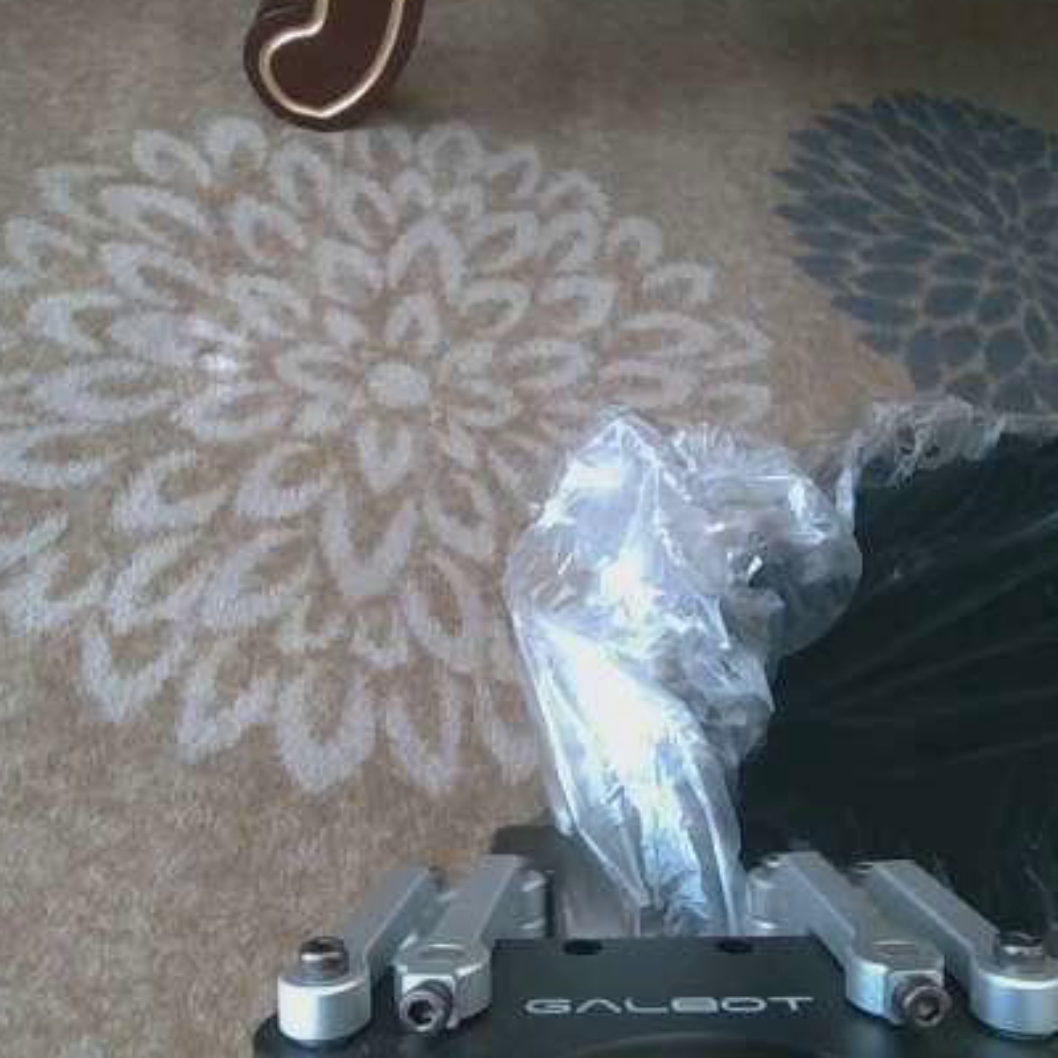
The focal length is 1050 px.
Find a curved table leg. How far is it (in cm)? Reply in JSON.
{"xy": [331, 33], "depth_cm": 57.8}
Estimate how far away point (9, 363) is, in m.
0.488
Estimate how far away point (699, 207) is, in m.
0.681
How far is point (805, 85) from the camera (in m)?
0.791
